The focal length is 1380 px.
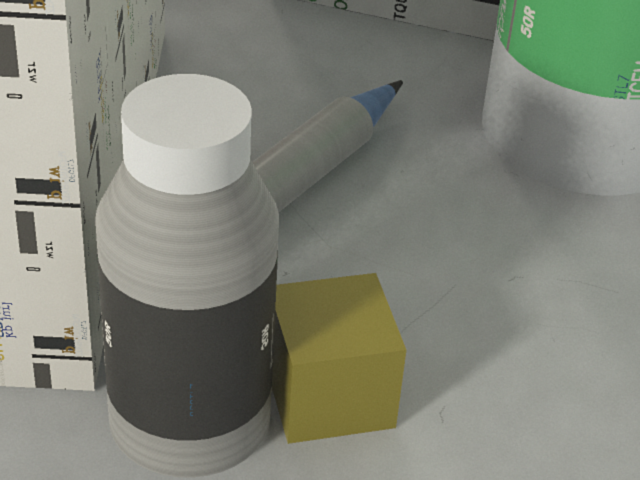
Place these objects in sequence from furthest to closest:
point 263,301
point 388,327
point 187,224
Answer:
point 388,327
point 263,301
point 187,224

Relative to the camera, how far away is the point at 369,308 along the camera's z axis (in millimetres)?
378

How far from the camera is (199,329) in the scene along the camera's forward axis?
334mm

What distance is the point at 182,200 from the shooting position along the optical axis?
1.040 feet

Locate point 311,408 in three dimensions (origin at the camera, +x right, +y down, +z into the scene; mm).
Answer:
(-2, 46, 373)

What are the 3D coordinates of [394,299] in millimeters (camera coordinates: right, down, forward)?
(23, 18, 427)

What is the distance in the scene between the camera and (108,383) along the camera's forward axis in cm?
36.5

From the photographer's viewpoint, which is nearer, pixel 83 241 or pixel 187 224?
pixel 187 224

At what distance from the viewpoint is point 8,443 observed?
1.229ft

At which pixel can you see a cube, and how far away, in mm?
[336, 358], 362 mm

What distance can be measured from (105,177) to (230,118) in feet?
0.273

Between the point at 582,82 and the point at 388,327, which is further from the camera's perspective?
the point at 582,82

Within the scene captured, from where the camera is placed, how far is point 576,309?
42.8 centimetres

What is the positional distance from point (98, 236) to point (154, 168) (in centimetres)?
3.0

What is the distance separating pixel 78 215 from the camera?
0.348 meters

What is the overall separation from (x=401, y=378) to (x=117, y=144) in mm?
112

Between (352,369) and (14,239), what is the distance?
95 mm

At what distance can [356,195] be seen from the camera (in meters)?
0.465
